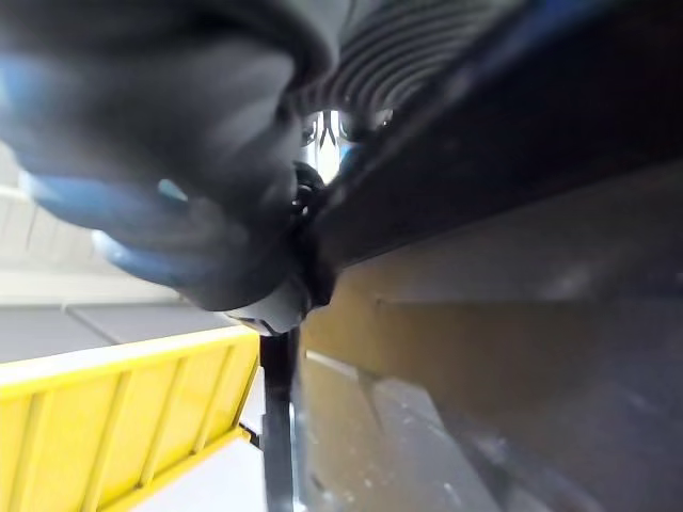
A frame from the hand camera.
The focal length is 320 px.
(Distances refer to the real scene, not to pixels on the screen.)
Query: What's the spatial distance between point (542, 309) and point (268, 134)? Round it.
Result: ~6 cm
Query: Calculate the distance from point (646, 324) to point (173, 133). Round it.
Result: ~7 cm
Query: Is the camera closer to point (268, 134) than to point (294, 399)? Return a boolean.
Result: true
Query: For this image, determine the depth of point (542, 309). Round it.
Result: ~5 cm
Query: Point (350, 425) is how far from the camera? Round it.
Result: ~10 cm
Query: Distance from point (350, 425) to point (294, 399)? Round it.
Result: ~4 cm
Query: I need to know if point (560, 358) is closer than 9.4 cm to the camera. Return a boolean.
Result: true
